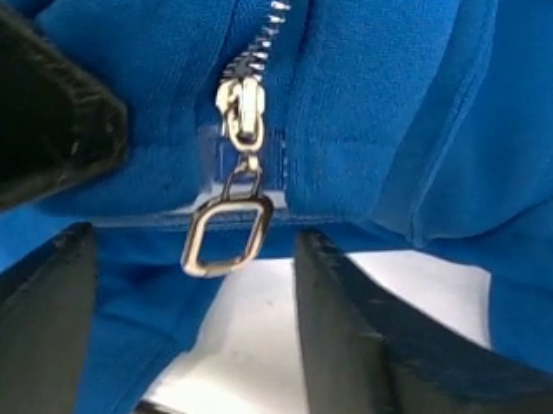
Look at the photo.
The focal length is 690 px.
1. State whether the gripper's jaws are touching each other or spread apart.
spread apart
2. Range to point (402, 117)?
14.0cm from the camera.
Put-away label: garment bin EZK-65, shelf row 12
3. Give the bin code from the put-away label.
EZK-65
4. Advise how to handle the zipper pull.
Grip the ring and pull gently along the zipper line.
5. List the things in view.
A blue fabric item with a metal zipper and a ring-shaped pull, a white surface, and dark gripper fingers.
